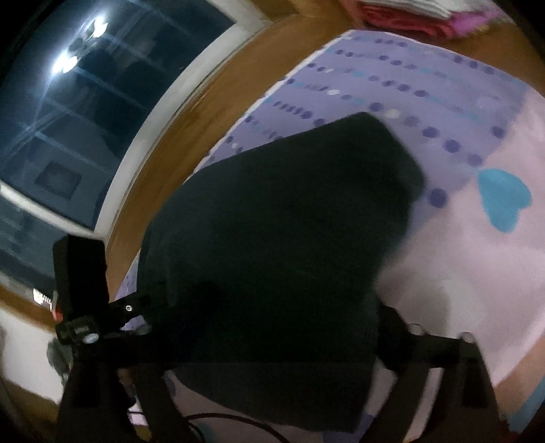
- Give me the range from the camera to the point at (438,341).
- 2.3 inches
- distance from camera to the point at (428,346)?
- 2.3 inches
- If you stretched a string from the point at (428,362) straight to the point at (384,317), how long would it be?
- 1.4 inches
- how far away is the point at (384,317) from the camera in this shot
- 3.3 inches
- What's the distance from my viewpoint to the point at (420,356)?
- 2.3 inches
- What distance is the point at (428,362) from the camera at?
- 2.1 inches
